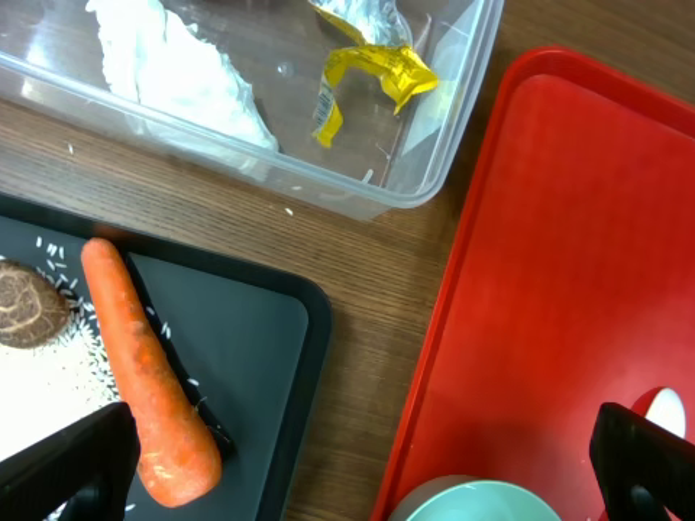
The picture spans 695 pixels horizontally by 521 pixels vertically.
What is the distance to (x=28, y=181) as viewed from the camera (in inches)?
10.86

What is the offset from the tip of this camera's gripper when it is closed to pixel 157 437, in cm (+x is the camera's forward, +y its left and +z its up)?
(14.2, 9.8, -5.5)

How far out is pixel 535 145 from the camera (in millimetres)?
330

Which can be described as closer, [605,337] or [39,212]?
[39,212]

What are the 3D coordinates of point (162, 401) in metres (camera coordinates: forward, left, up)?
(0.245, 0.095, -0.073)

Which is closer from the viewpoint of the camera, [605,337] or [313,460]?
[313,460]

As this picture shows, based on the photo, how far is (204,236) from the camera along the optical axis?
289mm

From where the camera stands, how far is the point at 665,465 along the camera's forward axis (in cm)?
7.0

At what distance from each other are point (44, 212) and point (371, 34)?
0.21 m

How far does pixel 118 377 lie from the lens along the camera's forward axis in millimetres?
250

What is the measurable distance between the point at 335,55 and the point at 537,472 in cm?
29.0

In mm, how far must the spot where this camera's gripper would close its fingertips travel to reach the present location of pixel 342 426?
207

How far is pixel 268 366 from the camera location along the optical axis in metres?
0.28

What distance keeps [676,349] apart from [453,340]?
17.5 cm

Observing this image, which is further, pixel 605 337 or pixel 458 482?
pixel 605 337

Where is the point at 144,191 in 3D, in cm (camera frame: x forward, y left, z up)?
(28.6, 12.1, 4.1)

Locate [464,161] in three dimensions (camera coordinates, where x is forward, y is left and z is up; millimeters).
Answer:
(322, -81, 69)

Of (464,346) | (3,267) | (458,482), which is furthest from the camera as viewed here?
(464,346)

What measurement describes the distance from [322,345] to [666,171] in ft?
0.96

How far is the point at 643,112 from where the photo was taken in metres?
0.35

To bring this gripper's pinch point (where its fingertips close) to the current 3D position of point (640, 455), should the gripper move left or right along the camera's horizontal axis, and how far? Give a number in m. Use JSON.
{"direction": "right", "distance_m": 0.046}

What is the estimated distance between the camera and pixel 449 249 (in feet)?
1.03

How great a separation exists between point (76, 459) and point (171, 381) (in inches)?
7.36

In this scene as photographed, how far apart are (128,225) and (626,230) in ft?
1.11

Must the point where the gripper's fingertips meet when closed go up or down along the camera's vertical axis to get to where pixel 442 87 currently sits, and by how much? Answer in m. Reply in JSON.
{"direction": "up", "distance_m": 0.128}

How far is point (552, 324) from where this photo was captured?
31.7cm

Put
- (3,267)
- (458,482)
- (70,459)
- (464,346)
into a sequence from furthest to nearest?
1. (464,346)
2. (458,482)
3. (3,267)
4. (70,459)
